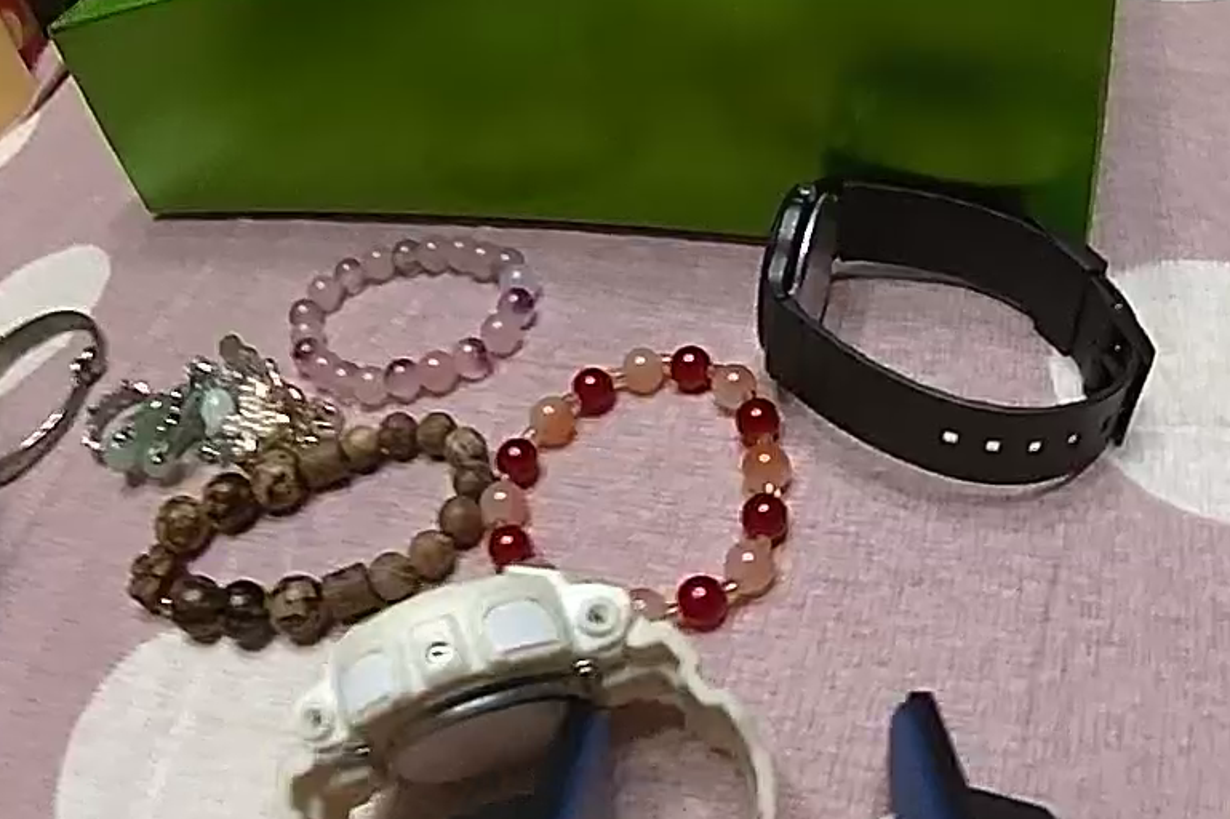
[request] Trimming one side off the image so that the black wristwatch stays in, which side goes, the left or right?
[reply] Left
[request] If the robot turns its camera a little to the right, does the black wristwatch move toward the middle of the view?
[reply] Yes
